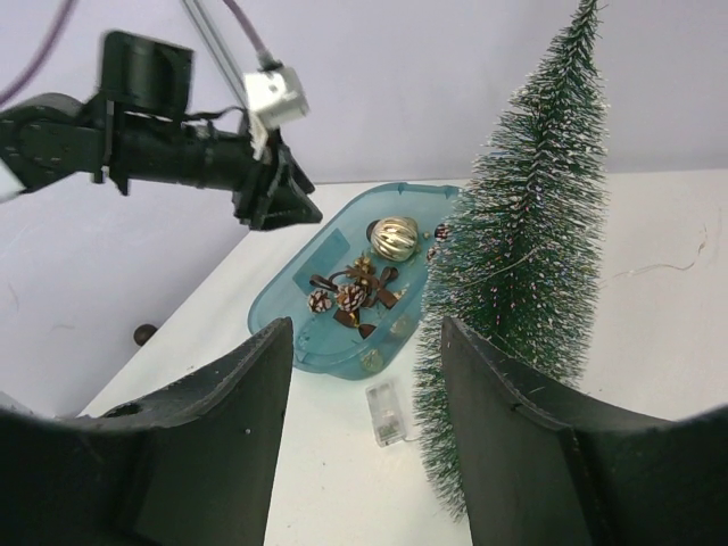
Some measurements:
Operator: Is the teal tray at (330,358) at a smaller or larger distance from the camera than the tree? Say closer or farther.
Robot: Farther.
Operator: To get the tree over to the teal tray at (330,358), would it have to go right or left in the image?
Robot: Left.
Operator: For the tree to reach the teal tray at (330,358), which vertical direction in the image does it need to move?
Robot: Down.
